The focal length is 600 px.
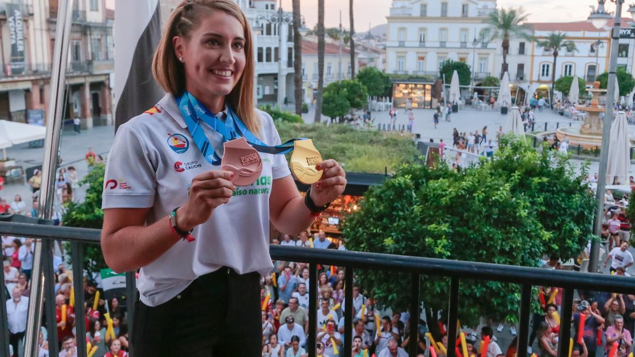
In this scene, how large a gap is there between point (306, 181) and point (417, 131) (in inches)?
1486

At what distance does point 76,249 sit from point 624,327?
17.8 feet

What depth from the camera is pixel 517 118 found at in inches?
723

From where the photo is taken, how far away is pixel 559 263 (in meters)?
10.8

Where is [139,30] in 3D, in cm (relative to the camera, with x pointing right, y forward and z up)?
(-75, 254, 63)

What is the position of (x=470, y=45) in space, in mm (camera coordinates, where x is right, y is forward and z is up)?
(16687, 65688, 14518)

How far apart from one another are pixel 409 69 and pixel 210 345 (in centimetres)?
6701

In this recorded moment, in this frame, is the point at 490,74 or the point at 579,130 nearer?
the point at 579,130

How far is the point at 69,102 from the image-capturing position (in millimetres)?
36156

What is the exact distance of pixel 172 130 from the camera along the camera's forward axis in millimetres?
1422

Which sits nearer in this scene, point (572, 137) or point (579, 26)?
point (572, 137)

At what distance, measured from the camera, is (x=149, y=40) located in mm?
2551

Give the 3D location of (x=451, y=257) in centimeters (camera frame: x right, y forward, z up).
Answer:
(189, 848, -112)

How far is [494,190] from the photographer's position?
9.17 m

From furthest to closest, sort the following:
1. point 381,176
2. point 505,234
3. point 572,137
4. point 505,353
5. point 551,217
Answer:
point 572,137 > point 381,176 > point 551,217 > point 505,234 > point 505,353

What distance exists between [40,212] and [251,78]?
53.8 inches

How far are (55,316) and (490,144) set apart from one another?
24.4m

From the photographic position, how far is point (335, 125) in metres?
24.7

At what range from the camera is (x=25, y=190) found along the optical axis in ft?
64.5

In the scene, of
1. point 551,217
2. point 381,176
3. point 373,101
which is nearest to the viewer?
point 551,217

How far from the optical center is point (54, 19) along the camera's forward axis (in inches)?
1233

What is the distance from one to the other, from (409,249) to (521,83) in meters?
60.4

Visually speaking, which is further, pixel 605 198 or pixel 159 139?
pixel 605 198
